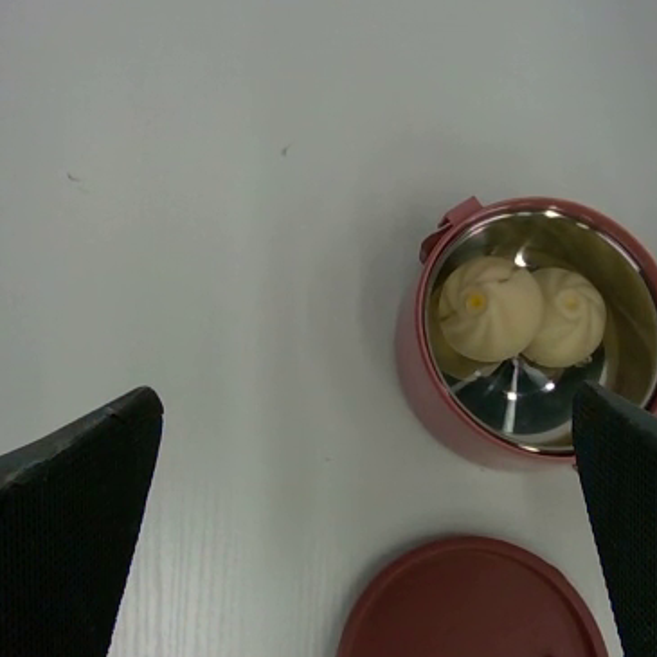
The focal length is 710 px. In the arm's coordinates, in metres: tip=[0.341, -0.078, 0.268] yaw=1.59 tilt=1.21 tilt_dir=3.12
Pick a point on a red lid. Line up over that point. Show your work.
Red lid: at (470, 625)
Going straight down, the gripper lands at: (310, 495)
Gap right in the picture ≈ 0.087 m
Gap up in the picture ≈ -0.067 m
Picture right, in the arm's axes = (cos(yaw), sin(yaw)) = (cos(1.59), sin(1.59)) = (-0.019, 1.000)
Picture up, in the arm's axes = (-sin(yaw), cos(yaw)) = (-1.000, -0.019)
Move = gap right × picture right + gap up × picture up = 0.087 × (-0.019, 1.000) + (-0.067) × (-1.000, -0.019) = (0.065, 0.088) m
Goal = tip + move = (0.341, -0.078) + (0.065, 0.088) = (0.406, 0.010) m
Length of the move = √(0.065² + 0.088²) = 0.109 m
Lined up before the move (within 0.02 m)? 0.109 ≥ 0.02, so no
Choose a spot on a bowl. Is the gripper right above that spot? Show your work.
Bowl: at (503, 413)
Going straight down, the gripper lands at: (310, 495)
Gap right in the picture ≈ 0.111 m
Gap up in the picture ≈ 0.048 m
Picture right, in the arm's axes = (cos(yaw), sin(yaw)) = (cos(1.59), sin(1.59)) = (-0.019, 1.000)
Picture up, in the arm's axes = (-sin(yaw), cos(yaw)) = (-1.000, -0.019)
Move = gap right × picture right + gap up × picture up = 0.111 × (-0.019, 1.000) + 0.048 × (-1.000, -0.019) = (-0.050, 0.110) m
Goal = tip + move = (0.341, -0.078) + (-0.050, 0.110) = (0.291, 0.032) m
Length of the move = √((-0.050)² + 0.110²) = 0.121 m
Lined up (within 0.02 m)? 0.121 ≥ 0.02, so no
